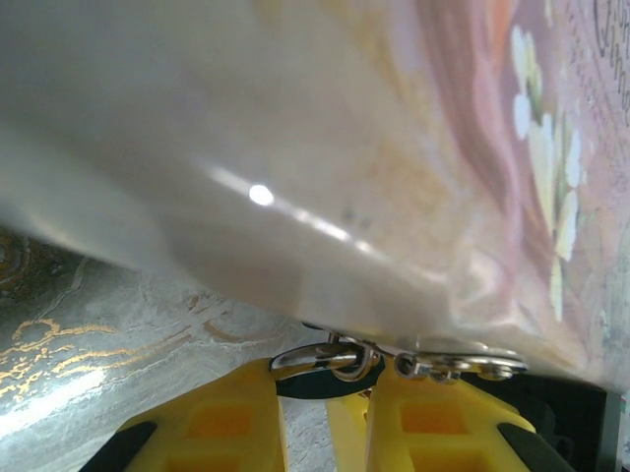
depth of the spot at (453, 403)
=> 71 millimeters
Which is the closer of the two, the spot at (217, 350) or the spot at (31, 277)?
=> The spot at (31, 277)
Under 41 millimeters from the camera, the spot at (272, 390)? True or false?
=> False
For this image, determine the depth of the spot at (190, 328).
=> 137 millimeters
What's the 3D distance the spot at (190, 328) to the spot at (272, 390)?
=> 70 millimeters
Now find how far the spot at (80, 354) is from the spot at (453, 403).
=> 98 millimeters
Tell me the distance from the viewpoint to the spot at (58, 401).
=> 103 millimeters
